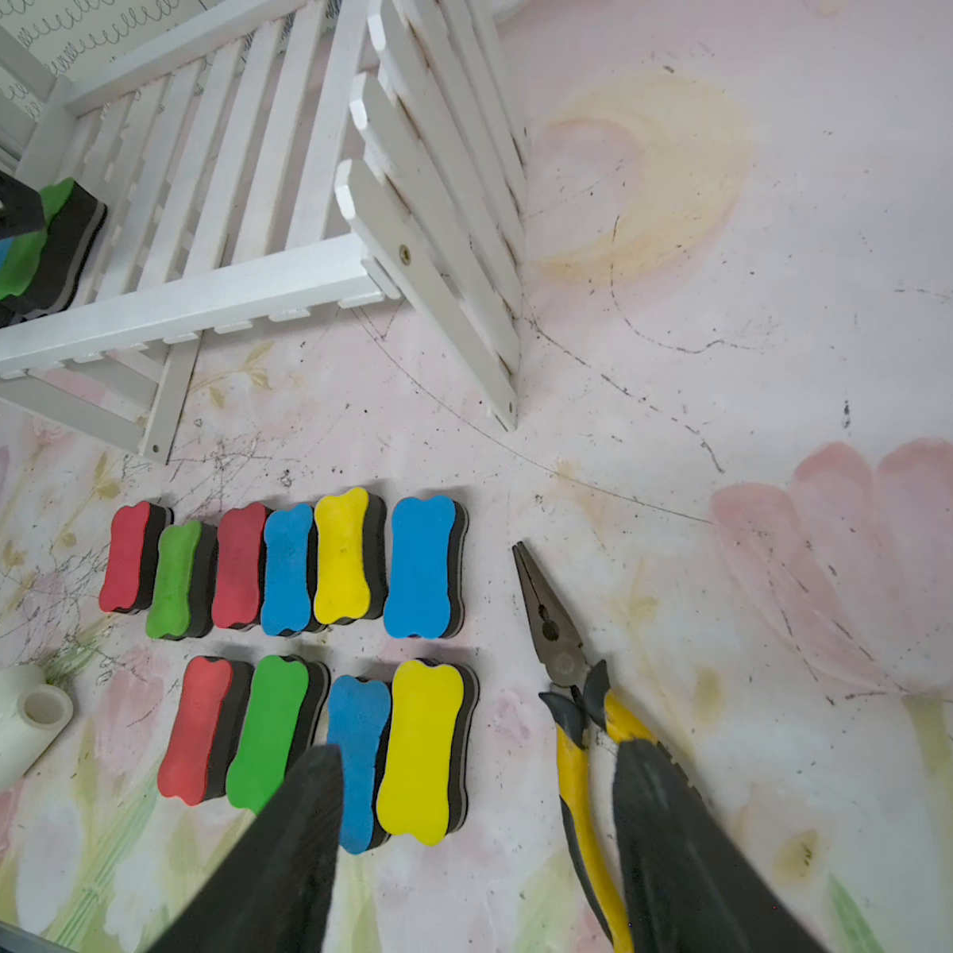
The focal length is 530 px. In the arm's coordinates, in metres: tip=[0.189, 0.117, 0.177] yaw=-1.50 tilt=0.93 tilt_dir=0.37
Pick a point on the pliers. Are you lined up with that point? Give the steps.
Pliers: at (593, 703)
Going straight down, the gripper lands at: (614, 738)
Gap right in the image ≈ -0.005 m
Gap up in the image ≈ 0.013 m
Image right, in the arm's axes = (cos(yaw), sin(yaw)) = (cos(-1.50), sin(-1.50)) = (0.071, -0.997)
Image up, in the arm's axes = (-sin(yaw), cos(yaw)) = (0.997, 0.071)
Move = gap right × image right + gap up × image up = -0.005 × (0.071, -0.997) + 0.013 × (0.997, 0.071) = (0.013, 0.006) m
Goal = tip + move = (0.189, 0.117) + (0.013, 0.006) = (0.202, 0.123) m
Length of the move = √(0.013² + 0.006²) = 0.014 m
Lined up (within 0.02 m)? 0.014 < 0.02, so yes
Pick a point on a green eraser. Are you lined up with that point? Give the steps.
Green eraser: at (291, 683)
Going straight down, the gripper lands at: (614, 738)
Gap right in the image ≈ -0.168 m
Gap up in the image ≈ 0.022 m
Image right, in the arm's axes = (cos(yaw), sin(yaw)) = (cos(-1.50), sin(-1.50)) = (0.071, -0.997)
Image up, in the arm's axes = (-sin(yaw), cos(yaw)) = (0.997, 0.071)
Move = gap right × image right + gap up × image up = -0.168 × (0.071, -0.997) + 0.022 × (0.997, 0.071) = (0.010, 0.169) m
Goal = tip + move = (0.189, 0.117) + (0.010, 0.169) = (0.199, 0.286) m
Length of the move = √(0.010² + 0.169²) = 0.169 m
Lined up (within 0.02 m)? 0.169 ≥ 0.02, so no
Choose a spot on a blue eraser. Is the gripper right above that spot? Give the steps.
Blue eraser: at (424, 610)
Going straight down, the gripper lands at: (614, 738)
Gap right in the image ≈ -0.087 m
Gap up in the image ≈ 0.054 m
Image right, in the arm's axes = (cos(yaw), sin(yaw)) = (cos(-1.50), sin(-1.50)) = (0.071, -0.997)
Image up, in the arm's axes = (-sin(yaw), cos(yaw)) = (0.997, 0.071)
Move = gap right × image right + gap up × image up = -0.087 × (0.071, -0.997) + 0.054 × (0.997, 0.071) = (0.048, 0.091) m
Goal = tip + move = (0.189, 0.117) + (0.048, 0.091) = (0.237, 0.208) m
Length of the move = √(0.048² + 0.091²) = 0.103 m
Lined up (within 0.02 m)? 0.103 ≥ 0.02, so no
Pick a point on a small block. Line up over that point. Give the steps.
Small block: at (138, 524)
Going straight down, the gripper lands at: (614, 738)
Gap right in the image ≈ -0.316 m
Gap up in the image ≈ 0.122 m
Image right, in the arm's axes = (cos(yaw), sin(yaw)) = (cos(-1.50), sin(-1.50)) = (0.071, -0.997)
Image up, in the arm's axes = (-sin(yaw), cos(yaw)) = (0.997, 0.071)
Move = gap right × image right + gap up × image up = -0.316 × (0.071, -0.997) + 0.122 × (0.997, 0.071) = (0.099, 0.324) m
Goal = tip + move = (0.189, 0.117) + (0.099, 0.324) = (0.288, 0.441) m
Length of the move = √(0.099² + 0.324²) = 0.339 m
Lined up before the move (within 0.02 m)? 0.339 ≥ 0.02, so no
